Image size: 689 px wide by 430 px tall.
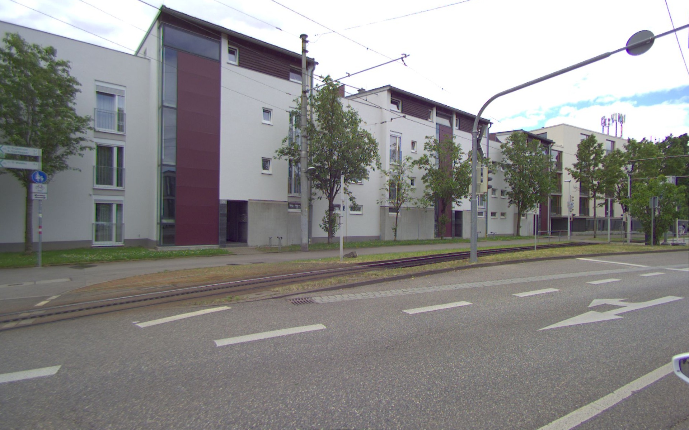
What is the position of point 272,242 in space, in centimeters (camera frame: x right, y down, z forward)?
(-429, 139, 2025)

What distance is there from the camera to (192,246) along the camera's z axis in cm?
1764

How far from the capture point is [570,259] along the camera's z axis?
13319 millimetres

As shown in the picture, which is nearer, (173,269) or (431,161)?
(173,269)

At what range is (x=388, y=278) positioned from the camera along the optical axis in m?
8.79

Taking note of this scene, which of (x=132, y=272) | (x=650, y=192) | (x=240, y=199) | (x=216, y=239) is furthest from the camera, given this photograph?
(x=650, y=192)

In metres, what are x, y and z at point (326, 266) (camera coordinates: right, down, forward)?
(-0.67, 1.49, 11.18)

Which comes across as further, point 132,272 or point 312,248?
point 312,248

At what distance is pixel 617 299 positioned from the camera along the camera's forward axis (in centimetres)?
674

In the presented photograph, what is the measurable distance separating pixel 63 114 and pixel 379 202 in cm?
1853

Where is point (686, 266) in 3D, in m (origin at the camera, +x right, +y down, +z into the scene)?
(11.44, 1.58, 11.91)

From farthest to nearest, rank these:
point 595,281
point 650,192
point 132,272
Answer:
point 650,192 → point 132,272 → point 595,281

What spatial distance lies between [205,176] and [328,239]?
757 cm

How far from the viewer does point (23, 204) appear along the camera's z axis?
13.8 metres

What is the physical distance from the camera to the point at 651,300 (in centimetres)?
664

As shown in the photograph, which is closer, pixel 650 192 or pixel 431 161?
pixel 650 192

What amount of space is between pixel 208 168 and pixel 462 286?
14.6 metres

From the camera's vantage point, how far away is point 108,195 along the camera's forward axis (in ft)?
57.9

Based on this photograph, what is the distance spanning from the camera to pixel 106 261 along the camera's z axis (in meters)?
13.4

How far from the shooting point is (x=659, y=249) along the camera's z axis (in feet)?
61.4

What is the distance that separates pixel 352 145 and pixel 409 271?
397 inches

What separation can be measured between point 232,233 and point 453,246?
13.0m

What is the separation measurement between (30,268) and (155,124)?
8.25 meters
